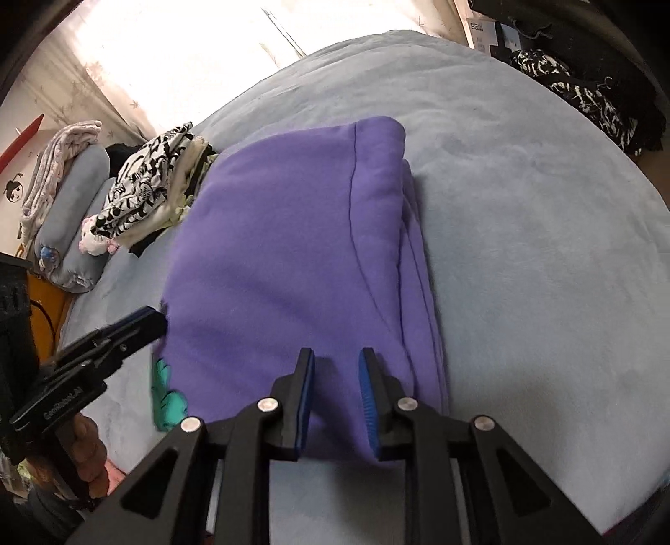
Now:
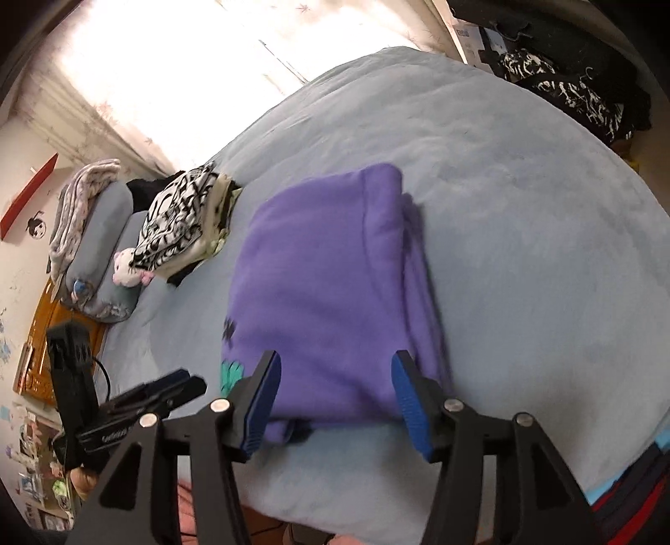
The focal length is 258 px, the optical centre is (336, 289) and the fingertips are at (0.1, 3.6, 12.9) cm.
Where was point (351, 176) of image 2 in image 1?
[340, 129]
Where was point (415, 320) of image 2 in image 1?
[411, 327]
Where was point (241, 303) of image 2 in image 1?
[178, 279]
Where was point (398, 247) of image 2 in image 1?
[394, 220]
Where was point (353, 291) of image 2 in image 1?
[328, 275]
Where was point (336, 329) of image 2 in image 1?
[301, 321]
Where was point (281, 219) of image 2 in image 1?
[244, 174]
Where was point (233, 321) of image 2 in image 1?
[166, 303]
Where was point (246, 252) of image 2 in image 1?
[195, 214]
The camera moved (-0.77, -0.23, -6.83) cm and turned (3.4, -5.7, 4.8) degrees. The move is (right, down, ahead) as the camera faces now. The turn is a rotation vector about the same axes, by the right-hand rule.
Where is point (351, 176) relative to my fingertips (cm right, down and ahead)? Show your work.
Same point in image 1: (340, 129)
Lens distortion: too large to triangulate
Depth by eye: about 26.9 cm
Right of the camera: about 1.8 cm
Down from the camera: about -12.6 cm
From the fingertips = (right, down, depth) - fingertips = (1.8, -12.6, 26.9) - (0.1, 3.6, 12.9) = (1.7, -16.2, 14.0) cm
If I closed now, would that point be between the fingertips? no
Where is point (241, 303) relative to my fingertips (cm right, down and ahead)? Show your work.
Same point in image 1: (178, 279)
Lens distortion: too large to triangulate
Depth by eye: about 23.6 cm
Right of the camera: about -9.1 cm
Down from the camera: about 1.4 cm
From the fingertips = (right, down, depth) - fingertips = (-9.1, 1.4, 23.6) - (0.1, 3.6, 12.9) = (-9.2, -2.2, 10.7) cm
If I closed now, would that point be between the fingertips? no
